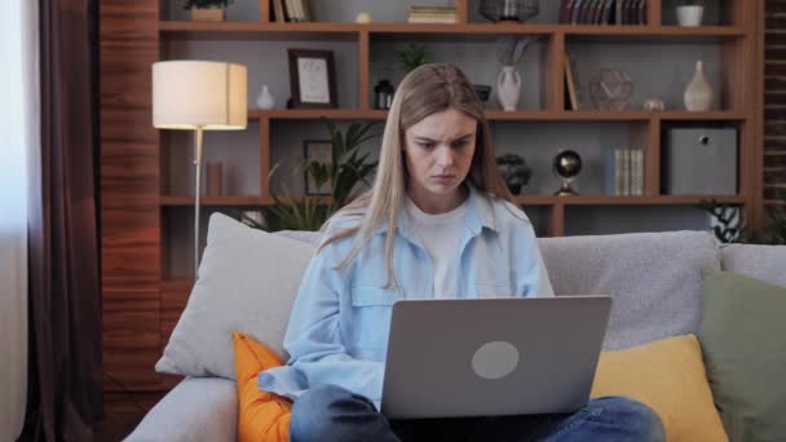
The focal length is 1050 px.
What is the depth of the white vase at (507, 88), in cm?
451.2
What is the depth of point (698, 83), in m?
4.56
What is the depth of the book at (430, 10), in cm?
442.0
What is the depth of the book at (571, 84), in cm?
446.9
